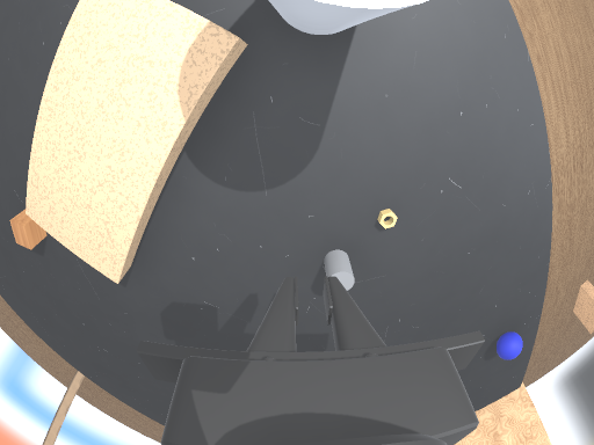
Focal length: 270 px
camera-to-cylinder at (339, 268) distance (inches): 7.9
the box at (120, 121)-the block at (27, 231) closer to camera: box
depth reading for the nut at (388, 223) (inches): 8.1
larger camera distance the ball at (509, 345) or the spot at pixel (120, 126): ball at (509, 345)
